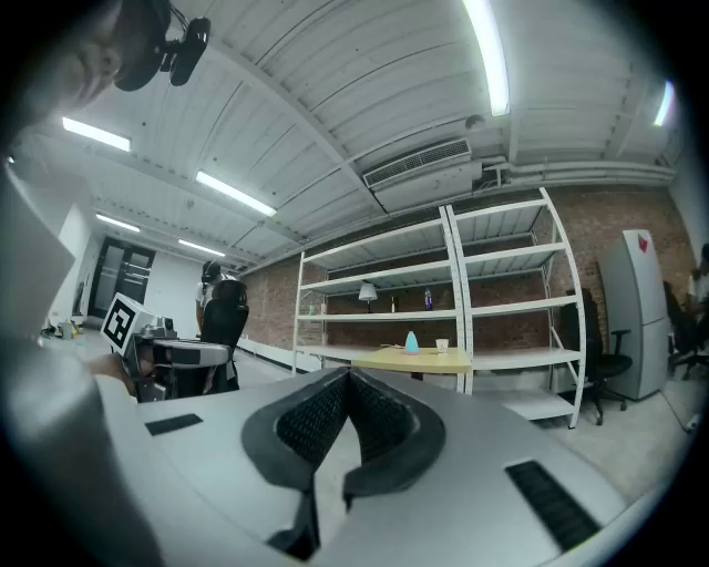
Find the distance between pixel [397, 317] and the camera. Give it in meters. Round it.
1.4m, roughly.

does pixel [326, 235] sit closer to the lens than the container at [411, 342] does
Nope.

Report the depth value at pixel [340, 251]. Give it in meters. Round it.
The depth is 2.1m.

In this picture, how far from the camera is pixel [301, 260]? Give it in meters. Round it.
About 2.4m.

